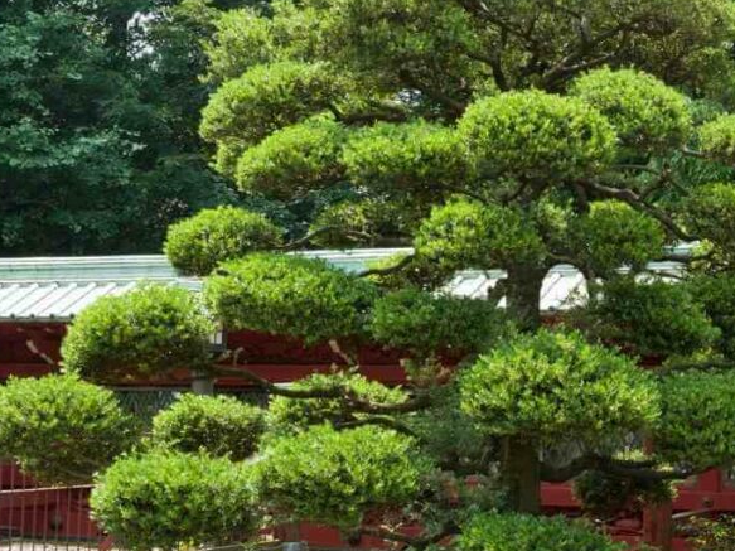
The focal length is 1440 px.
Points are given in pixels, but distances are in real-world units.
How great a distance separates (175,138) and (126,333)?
1751cm

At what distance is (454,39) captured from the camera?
8.99 metres

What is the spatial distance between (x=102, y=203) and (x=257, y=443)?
16084mm

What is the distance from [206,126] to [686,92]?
148 inches

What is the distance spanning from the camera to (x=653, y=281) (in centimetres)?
892

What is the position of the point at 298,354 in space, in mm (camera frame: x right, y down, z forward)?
(-683, 782, 14210)

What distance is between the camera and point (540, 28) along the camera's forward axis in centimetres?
948

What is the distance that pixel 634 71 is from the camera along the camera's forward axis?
9.20 meters

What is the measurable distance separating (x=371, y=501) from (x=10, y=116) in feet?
58.2

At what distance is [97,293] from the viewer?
1479cm

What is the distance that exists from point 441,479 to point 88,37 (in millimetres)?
18939

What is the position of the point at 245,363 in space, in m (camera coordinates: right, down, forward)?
(-1.22, 0.88, 14.41)

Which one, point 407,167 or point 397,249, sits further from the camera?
point 397,249

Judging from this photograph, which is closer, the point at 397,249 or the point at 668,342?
the point at 668,342

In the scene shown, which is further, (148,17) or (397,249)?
(148,17)

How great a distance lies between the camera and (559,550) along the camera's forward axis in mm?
7509

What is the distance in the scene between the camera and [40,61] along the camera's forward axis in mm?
25201

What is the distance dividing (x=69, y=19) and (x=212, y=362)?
54.8 feet

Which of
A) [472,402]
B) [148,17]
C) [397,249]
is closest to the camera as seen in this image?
[472,402]

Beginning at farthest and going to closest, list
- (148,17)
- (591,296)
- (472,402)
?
1. (148,17)
2. (591,296)
3. (472,402)

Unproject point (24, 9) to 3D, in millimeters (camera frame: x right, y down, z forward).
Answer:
(-5944, -4611, 24976)

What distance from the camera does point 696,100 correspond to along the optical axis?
12.4 meters

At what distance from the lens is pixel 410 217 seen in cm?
898
